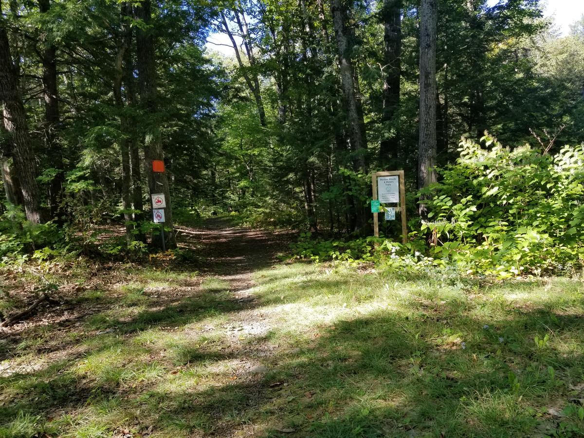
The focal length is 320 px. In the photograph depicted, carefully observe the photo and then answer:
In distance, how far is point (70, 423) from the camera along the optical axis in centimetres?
254

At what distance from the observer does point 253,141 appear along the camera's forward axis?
19.5 metres

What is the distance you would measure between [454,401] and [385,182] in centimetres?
551

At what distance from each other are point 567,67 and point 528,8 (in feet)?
86.8

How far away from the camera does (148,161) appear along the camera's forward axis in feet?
31.3

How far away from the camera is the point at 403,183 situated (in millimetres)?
7320

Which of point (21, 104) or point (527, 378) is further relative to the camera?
point (21, 104)

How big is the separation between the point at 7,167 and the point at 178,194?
21.7 feet

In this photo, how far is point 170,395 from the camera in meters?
2.90

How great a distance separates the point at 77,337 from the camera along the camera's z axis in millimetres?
4215

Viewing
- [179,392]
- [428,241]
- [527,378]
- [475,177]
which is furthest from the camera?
[428,241]

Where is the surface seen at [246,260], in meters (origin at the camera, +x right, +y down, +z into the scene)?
(-1.49, 1.36, 10.49)

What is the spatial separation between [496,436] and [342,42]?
407 inches

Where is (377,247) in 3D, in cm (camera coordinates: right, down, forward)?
(197, 66, 738)

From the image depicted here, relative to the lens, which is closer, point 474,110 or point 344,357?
point 344,357

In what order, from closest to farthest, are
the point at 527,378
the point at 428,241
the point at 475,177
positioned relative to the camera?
1. the point at 527,378
2. the point at 475,177
3. the point at 428,241

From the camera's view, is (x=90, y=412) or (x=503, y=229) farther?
(x=503, y=229)

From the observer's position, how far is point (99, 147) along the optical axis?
761cm

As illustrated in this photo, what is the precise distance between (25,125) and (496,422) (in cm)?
996

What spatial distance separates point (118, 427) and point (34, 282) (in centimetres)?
484

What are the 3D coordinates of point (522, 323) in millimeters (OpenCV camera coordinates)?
(2402, 1091, 3340)

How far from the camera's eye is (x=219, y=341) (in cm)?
405

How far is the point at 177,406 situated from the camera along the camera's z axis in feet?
8.98
